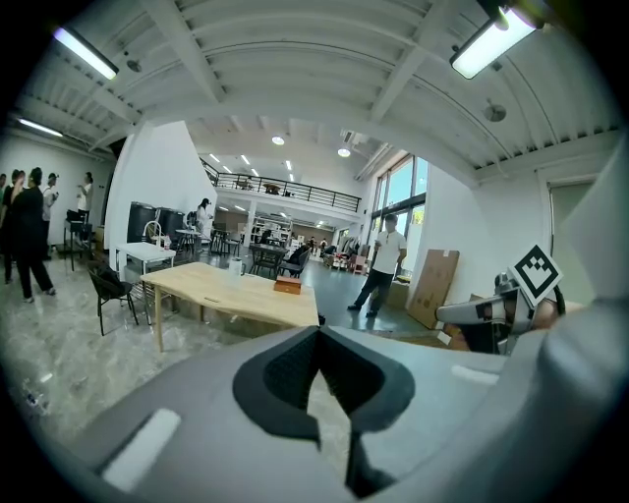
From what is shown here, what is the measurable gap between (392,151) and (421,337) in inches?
214.75

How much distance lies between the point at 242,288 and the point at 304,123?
6.746m

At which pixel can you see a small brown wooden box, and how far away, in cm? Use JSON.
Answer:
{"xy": [288, 285], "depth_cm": 134.9}

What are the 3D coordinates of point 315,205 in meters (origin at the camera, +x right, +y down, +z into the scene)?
(-0.012, -2.129, 6.495)

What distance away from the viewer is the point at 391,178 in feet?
16.417

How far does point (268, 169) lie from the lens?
21.571 feet

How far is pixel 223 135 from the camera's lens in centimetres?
546.1

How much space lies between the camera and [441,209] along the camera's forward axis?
89.14 inches

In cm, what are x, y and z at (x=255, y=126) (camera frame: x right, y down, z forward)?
(-280.6, -584.1, 532.2)

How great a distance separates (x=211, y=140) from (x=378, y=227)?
29.059 ft

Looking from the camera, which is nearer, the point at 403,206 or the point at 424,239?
the point at 424,239

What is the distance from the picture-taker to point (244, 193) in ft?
20.477

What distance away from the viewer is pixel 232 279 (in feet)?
3.487

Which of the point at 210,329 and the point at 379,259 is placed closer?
the point at 210,329

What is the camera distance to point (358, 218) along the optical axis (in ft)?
21.240

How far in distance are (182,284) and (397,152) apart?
233.99 inches

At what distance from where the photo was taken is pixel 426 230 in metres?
2.669

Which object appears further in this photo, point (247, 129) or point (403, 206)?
point (247, 129)
